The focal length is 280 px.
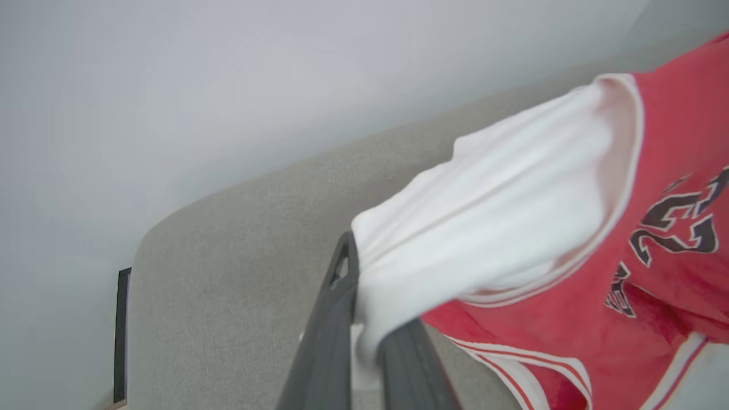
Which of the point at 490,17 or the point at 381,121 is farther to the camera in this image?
the point at 381,121

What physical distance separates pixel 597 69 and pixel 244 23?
2.056 feet

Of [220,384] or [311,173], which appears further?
[311,173]

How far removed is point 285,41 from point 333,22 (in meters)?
0.069

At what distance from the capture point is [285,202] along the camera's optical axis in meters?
0.385

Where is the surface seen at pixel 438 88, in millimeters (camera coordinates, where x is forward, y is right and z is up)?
(493, 131, 191)

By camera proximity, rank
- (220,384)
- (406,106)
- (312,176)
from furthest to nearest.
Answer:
(406,106) > (312,176) > (220,384)

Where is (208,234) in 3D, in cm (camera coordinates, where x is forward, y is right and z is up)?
(38.6, -21.6, -5.3)

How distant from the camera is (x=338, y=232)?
1.139 feet

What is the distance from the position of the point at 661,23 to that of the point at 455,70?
0.387 metres

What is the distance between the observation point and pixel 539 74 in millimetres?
511

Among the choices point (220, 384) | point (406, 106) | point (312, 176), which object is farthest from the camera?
point (406, 106)

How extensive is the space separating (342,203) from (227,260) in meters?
0.166

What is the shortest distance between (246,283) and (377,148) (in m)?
0.248

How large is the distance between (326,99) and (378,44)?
0.392ft

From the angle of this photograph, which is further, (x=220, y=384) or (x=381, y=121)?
(x=381, y=121)

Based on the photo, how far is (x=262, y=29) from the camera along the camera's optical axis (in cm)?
35.1

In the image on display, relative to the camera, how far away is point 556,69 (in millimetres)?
506

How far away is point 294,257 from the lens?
0.343 metres

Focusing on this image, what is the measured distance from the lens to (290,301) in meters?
0.317

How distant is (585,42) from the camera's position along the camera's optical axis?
468 millimetres

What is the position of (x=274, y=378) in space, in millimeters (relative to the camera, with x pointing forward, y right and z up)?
(283, -93, -188)

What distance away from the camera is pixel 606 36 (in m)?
0.465
